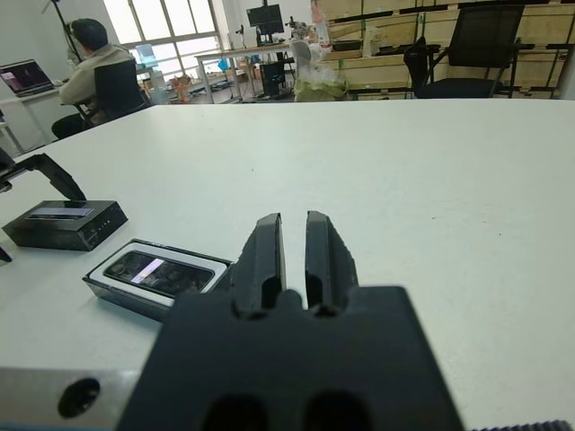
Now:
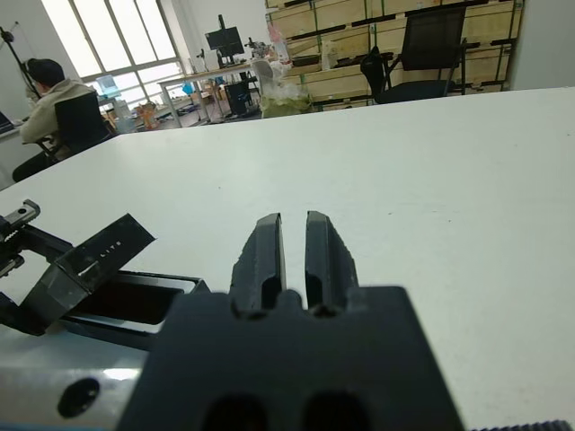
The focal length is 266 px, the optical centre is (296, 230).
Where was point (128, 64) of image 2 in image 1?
[168, 34]
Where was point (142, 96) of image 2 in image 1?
[178, 68]
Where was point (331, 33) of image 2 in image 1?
[376, 19]
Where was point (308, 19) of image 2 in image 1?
[354, 2]
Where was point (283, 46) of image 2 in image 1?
[325, 28]
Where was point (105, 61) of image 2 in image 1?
[146, 29]
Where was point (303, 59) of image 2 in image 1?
[344, 44]
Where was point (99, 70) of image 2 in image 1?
[139, 38]
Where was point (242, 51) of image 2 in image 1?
[281, 30]
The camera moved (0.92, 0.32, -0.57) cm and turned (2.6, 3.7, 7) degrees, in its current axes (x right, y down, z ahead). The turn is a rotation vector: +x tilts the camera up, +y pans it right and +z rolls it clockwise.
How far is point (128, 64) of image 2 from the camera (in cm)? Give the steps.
In image 1: (168, 34)
Lens distortion: small
Without the rotation = (168, 34) rotated by (-2.6, -3.7, -7) degrees = (128, 63)
Shift in y = 63 - 64 = -1 px, too small to triangulate
Depth by eye ≈ 380.8 cm
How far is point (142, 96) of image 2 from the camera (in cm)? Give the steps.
In image 1: (178, 68)
Lens distortion: small
Without the rotation = (178, 68) rotated by (-2.6, -3.7, -7) degrees = (142, 96)
Shift in x = 142 - 142 = 0 px, too small to triangulate
Depth by eye ≈ 400.4 cm
